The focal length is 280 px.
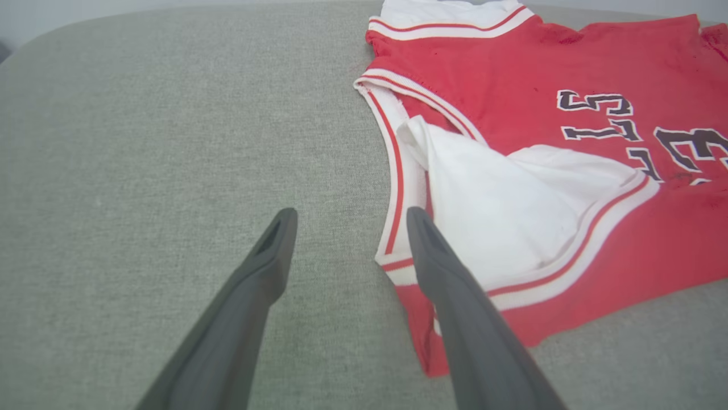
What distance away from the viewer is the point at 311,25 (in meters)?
0.28

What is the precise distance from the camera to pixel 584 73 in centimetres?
24.7

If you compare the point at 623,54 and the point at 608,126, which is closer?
the point at 608,126

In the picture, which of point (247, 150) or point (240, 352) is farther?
point (247, 150)

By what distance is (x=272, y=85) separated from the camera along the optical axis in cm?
22.0

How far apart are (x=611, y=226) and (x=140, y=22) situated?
0.45 metres

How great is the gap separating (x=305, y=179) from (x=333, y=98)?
0.251 ft

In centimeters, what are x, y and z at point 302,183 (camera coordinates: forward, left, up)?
(17.5, 3.8, 0.8)

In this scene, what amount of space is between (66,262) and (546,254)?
26.0 cm

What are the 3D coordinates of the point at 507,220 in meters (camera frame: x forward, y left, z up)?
(0.147, -0.077, -0.013)

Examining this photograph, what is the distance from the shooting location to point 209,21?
0.925 feet

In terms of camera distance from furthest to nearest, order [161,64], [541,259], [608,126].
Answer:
1. [161,64]
2. [608,126]
3. [541,259]

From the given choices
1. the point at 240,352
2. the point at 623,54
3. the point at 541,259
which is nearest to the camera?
the point at 240,352

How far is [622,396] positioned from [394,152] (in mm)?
181

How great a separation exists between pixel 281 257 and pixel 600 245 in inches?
6.69

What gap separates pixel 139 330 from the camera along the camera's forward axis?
0.13 meters

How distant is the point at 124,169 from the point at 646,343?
0.33 metres

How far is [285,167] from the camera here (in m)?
0.18

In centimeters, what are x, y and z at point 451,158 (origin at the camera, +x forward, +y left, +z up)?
(15.9, -5.0, 2.1)

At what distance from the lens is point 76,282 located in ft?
0.47

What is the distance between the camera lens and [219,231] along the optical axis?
15.8 cm

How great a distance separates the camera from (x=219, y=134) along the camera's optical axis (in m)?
0.19

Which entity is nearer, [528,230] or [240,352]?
[240,352]
